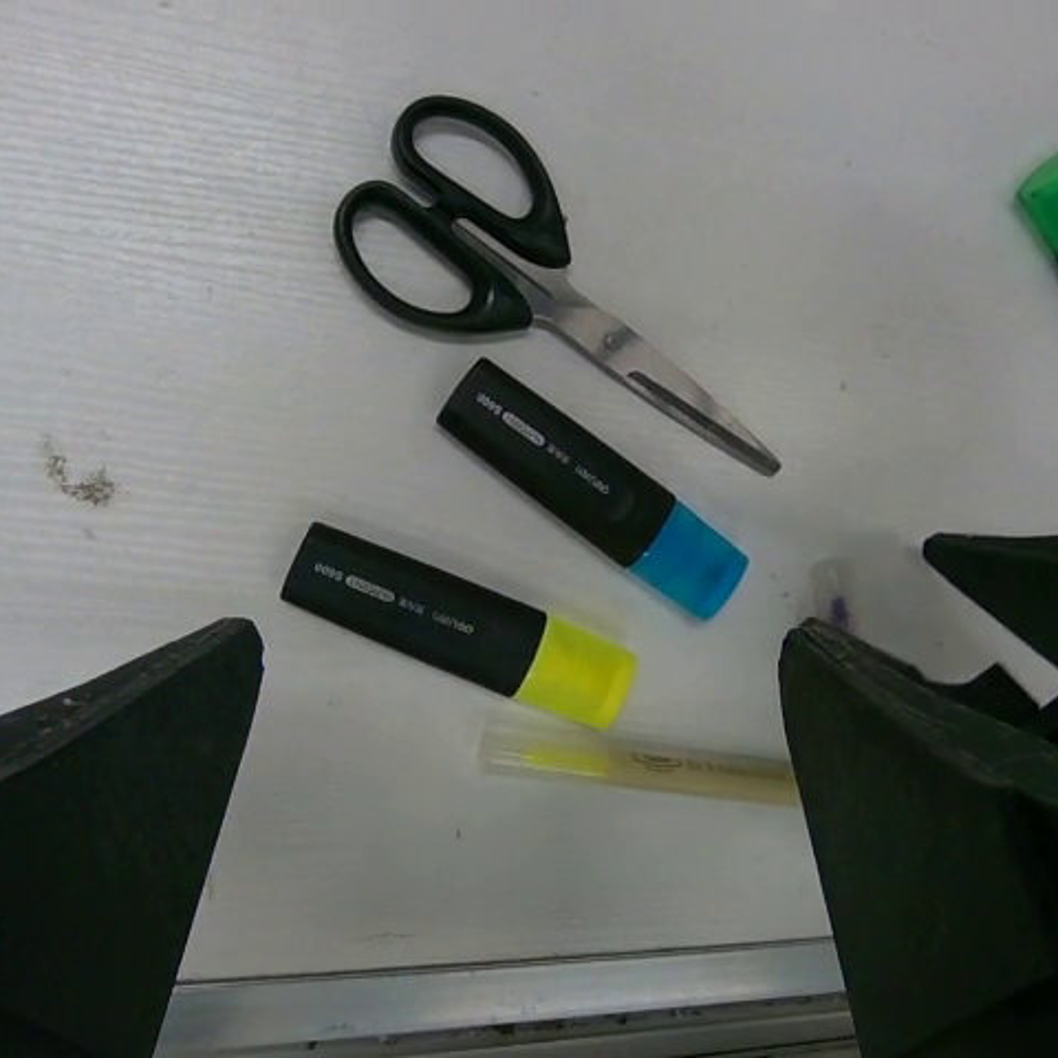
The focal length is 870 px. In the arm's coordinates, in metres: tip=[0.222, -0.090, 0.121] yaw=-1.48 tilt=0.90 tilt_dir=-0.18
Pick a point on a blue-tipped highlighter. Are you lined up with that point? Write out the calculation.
Blue-tipped highlighter: pixel (514, 430)
Going straight down, the gripper lands at: (417, 592)
Error right in the picture ≈ 0.028 m
Error up in the picture ≈ 0.046 m
Picture right, in the arm's axes = (cos(yaw), sin(yaw)) = (cos(-1.48), sin(-1.48)) = (0.091, -0.996)
Picture up, in the arm's axes = (-sin(yaw), cos(yaw)) = (0.996, 0.091)
Move = error right × picture right + error up × picture up = 0.028 × (0.091, -0.996) + 0.046 × (0.996, 0.091) = (0.048, -0.024) m
Target = tip + move = (0.222, -0.090) + (0.048, -0.024) = (0.270, -0.114) m
Distance to move = √(0.048² + (-0.024)²) = 0.054 m
Lined up (within 0.02 m)? 0.054 ≥ 0.02, so no
